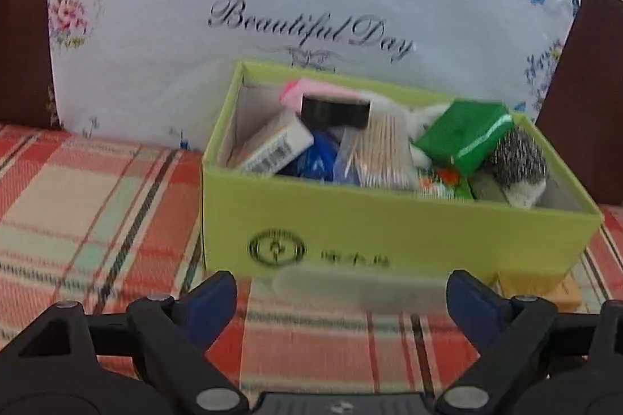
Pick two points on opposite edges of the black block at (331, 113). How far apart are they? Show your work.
Real size ≈ 4.6 cm
Edge pixels: (301, 112), (368, 115)
Size in the image = sqrt((368 - 301)^2 + (115 - 112)^2) = 67 px
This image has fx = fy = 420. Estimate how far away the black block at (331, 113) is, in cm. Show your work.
Depth = focal length * real size / size in the image = 420 * 4.6 / 67 = 28.8 cm
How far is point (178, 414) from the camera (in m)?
0.06
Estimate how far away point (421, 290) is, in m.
0.27
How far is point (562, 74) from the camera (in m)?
0.38
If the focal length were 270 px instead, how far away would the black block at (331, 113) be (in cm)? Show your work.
Depth = focal length * real size / size in the image = 270 * 4.6 / 67 = 18.5 cm
